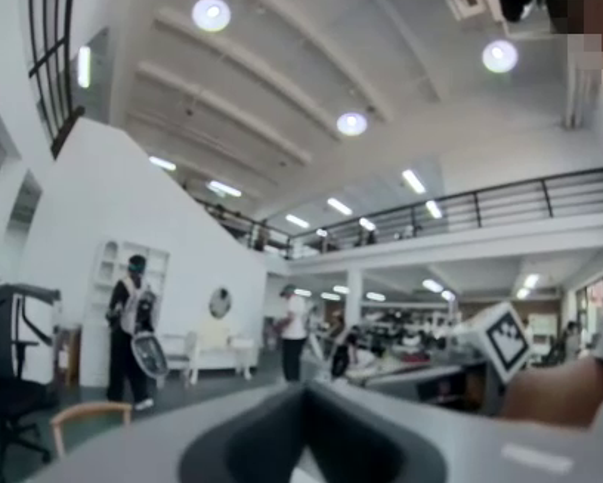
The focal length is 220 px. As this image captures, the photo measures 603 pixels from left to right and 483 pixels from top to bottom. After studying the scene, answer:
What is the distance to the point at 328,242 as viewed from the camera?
6594mm

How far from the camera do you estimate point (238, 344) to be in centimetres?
312.0

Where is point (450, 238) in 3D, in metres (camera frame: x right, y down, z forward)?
(2.581, -0.114, 3.481)

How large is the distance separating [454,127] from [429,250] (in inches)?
113.67

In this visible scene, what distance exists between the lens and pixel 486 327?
0.196 metres

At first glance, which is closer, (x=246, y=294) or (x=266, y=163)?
(x=246, y=294)

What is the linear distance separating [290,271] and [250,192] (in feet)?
13.460

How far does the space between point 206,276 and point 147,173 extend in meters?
1.948

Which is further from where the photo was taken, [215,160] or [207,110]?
[215,160]

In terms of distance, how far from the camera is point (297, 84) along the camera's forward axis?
16.572ft

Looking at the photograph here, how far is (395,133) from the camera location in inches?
205.21

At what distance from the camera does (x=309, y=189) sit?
715.8 cm

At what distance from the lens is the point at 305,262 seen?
6.188m

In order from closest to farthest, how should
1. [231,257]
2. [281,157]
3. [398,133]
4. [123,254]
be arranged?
[123,254]
[231,257]
[398,133]
[281,157]

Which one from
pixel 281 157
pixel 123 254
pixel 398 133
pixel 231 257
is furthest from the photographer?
pixel 281 157

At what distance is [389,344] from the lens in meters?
3.874

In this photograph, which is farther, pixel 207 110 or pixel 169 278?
pixel 207 110

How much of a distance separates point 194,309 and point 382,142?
18.745 feet

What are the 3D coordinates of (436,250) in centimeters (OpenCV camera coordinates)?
(240.7, 10.5, 362.0)

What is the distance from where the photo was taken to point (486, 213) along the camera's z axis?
134.61 inches

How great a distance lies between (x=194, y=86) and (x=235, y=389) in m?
6.709

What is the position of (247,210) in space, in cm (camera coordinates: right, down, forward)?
(-228.7, -134.9, 940.1)

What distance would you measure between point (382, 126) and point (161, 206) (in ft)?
18.068
